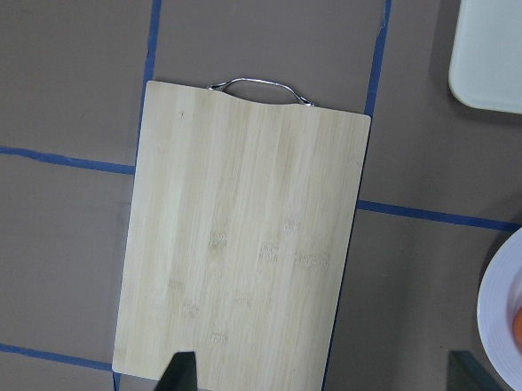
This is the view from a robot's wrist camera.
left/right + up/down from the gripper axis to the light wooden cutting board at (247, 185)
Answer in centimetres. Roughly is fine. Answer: Shift 6 cm to the left and 6 cm up.
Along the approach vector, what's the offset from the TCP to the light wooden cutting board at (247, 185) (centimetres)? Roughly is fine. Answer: Approx. 30 cm.
